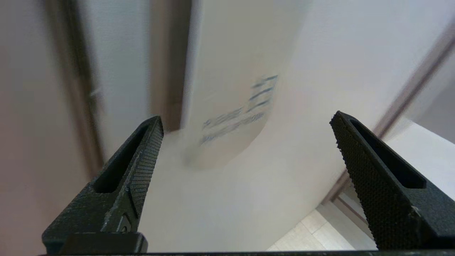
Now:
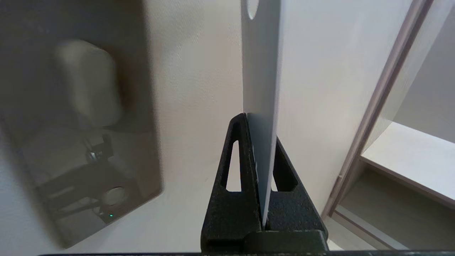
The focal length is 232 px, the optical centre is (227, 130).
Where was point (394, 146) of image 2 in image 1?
[411, 147]
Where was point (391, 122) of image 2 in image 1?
[413, 124]
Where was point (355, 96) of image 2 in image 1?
[387, 87]
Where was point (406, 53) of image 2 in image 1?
[449, 54]
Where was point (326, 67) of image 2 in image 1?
[371, 49]
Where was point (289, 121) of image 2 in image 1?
[326, 93]
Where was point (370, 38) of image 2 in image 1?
[419, 30]
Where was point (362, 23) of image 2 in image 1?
[416, 13]
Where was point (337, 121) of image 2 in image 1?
[364, 107]
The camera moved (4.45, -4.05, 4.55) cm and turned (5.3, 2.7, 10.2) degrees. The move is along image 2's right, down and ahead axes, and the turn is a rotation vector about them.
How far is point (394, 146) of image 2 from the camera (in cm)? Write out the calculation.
In image 1: (411, 147)
Lens distortion: small
Corrected for the turn = (411, 147) rotated by (-5.3, -2.7, -10.2) degrees = (397, 137)
Shift in y = 137 - 146 = -9 px, too small to triangulate
Depth by eye ≈ 97.6 cm
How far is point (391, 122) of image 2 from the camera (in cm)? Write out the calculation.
In image 1: (413, 124)
Lens distortion: small
Corrected for the turn = (413, 124) rotated by (-5.3, -2.7, -10.2) degrees = (393, 115)
Shift in y = 115 - 122 = -7 px, too small to triangulate
Depth by eye ≈ 110.0 cm
